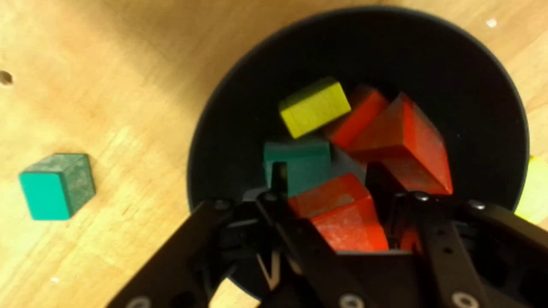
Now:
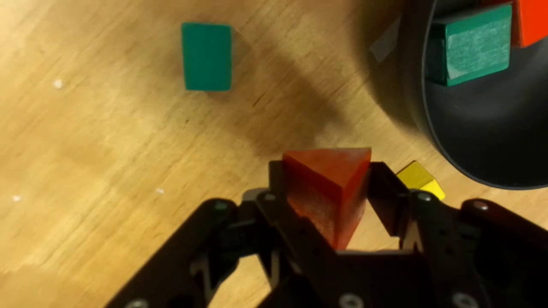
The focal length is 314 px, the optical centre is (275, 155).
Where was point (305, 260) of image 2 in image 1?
on the gripper
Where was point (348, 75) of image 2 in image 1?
hidden
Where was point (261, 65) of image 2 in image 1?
[123, 183]
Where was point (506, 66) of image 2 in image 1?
hidden
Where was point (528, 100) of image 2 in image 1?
hidden
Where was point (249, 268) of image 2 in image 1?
out of view
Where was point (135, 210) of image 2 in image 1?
[36, 294]
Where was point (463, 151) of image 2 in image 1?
hidden
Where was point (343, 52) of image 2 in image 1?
hidden
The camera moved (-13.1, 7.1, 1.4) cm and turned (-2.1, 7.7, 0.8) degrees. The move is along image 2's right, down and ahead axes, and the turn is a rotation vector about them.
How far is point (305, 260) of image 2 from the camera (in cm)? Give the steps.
Same point in image 1: it moves with the camera, so can't triangulate
Depth ≈ 8.3 cm
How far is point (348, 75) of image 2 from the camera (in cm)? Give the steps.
Same point in image 1: hidden, so can't triangulate
Depth ≈ 20.9 cm
